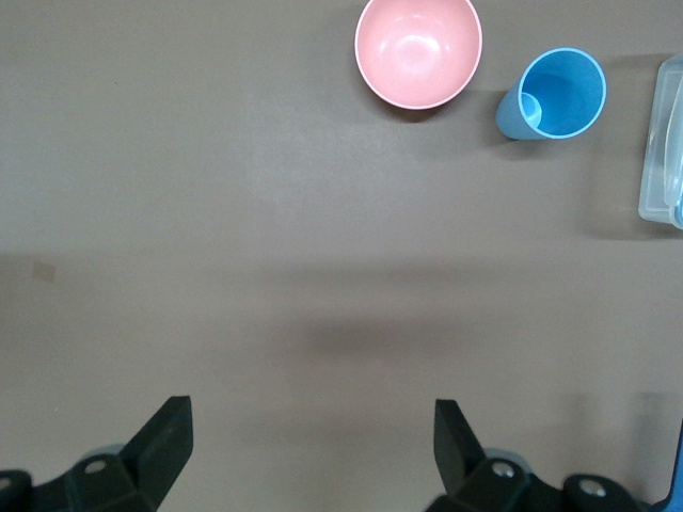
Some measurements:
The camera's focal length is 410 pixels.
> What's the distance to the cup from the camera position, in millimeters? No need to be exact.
451 mm
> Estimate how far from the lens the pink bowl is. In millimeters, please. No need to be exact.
476 mm
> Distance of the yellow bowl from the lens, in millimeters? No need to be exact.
Not found
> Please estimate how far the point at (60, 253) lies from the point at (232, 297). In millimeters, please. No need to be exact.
232 mm
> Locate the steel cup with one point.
Steel cup not found
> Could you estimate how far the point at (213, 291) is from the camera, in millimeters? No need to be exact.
537 mm
